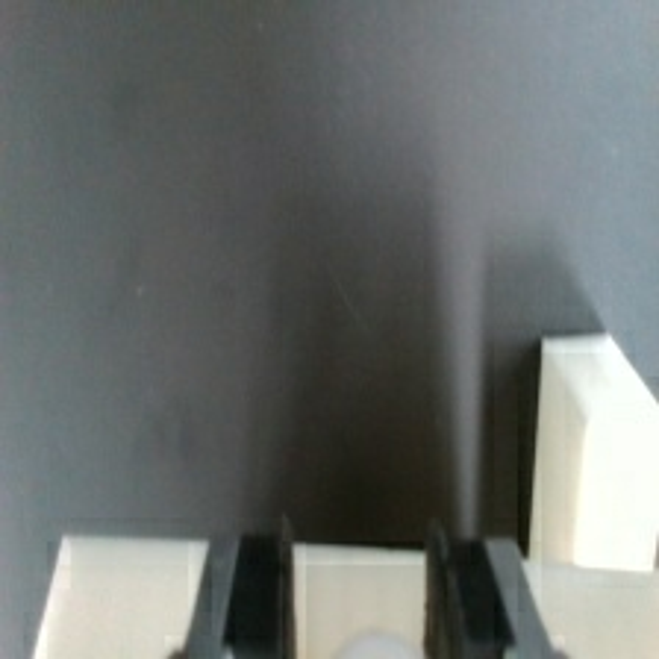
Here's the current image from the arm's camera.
Distance from camera to the spot at pixel x=39, y=266 minus distance to the spot at pixel x=631, y=504: what is it?
2.1 cm
What's the depth to the spot at pixel x=560, y=560?
13.6 cm
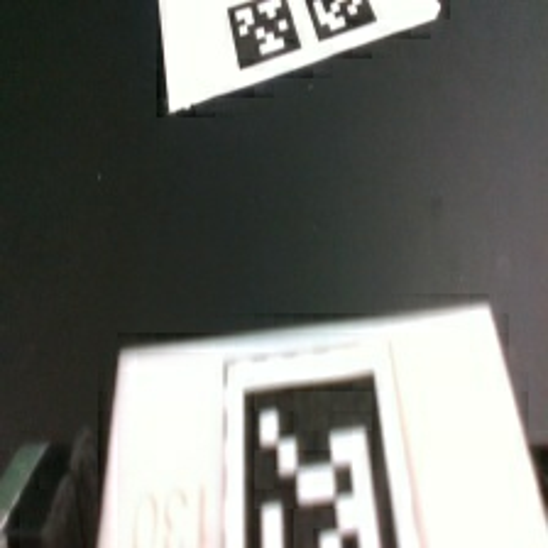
What's the depth to the spot at pixel x=319, y=106?
26.5 cm
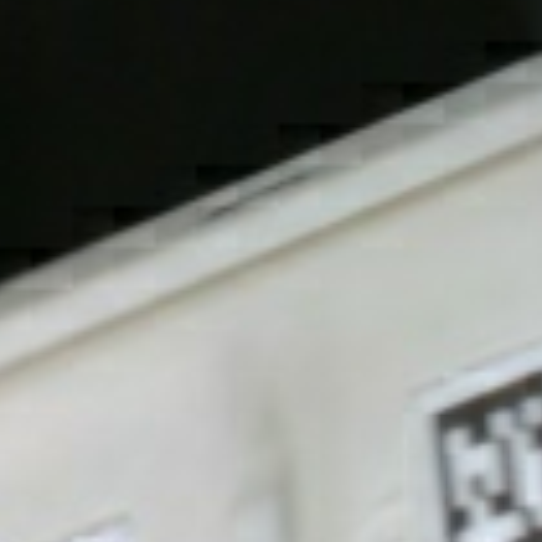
What's the depth to the spot at pixel x=157, y=7?
18.5 cm
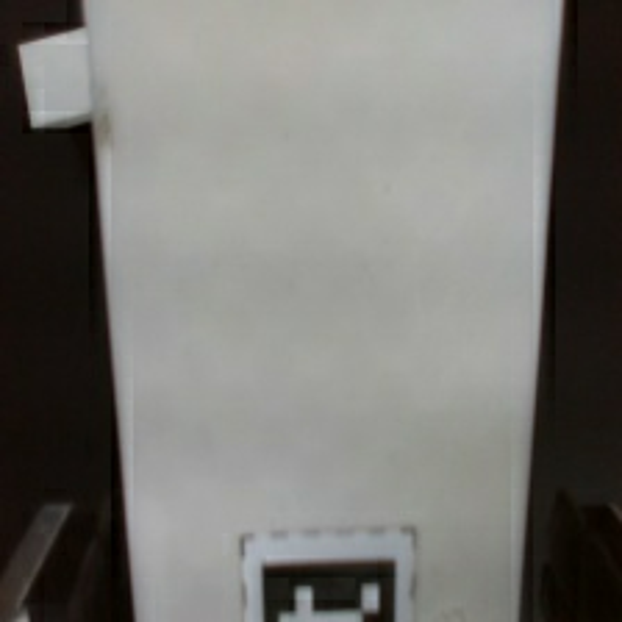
What's the depth to the spot at pixel x=570, y=454?
24.7 cm
